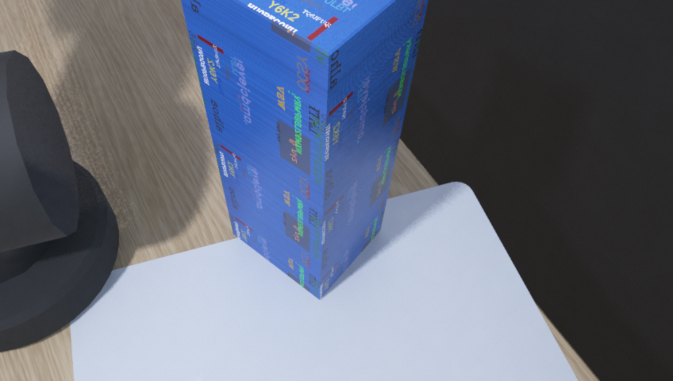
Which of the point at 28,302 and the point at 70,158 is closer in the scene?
the point at 28,302

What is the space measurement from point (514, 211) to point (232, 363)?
0.576 metres

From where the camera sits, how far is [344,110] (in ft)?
0.751

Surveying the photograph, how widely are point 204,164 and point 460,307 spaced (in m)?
0.212

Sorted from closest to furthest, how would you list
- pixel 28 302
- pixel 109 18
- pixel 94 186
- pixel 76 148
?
pixel 28 302 → pixel 94 186 → pixel 76 148 → pixel 109 18

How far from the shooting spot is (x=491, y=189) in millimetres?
840

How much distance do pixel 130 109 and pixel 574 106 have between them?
46.8 centimetres

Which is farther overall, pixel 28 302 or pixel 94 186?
pixel 94 186

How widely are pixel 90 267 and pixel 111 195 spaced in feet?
0.262

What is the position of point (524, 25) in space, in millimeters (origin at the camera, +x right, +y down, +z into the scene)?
(216, -190, 645)

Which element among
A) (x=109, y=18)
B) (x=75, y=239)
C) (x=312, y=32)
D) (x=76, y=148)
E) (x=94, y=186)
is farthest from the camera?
(x=109, y=18)

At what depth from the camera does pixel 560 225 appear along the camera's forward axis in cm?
73.4

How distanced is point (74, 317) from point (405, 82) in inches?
9.70

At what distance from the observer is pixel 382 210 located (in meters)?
0.370

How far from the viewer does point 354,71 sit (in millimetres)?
216

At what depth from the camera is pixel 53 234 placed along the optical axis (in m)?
0.290

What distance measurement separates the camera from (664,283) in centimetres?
61.9

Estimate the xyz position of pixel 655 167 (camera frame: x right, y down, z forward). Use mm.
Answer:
(322, -24, 567)

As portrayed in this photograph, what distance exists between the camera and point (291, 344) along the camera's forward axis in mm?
347

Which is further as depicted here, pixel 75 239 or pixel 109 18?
pixel 109 18

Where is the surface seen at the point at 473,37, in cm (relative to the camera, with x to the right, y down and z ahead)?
(17.9, -20.0, 73.4)

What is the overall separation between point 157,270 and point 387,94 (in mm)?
206

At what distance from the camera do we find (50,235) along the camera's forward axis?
289mm
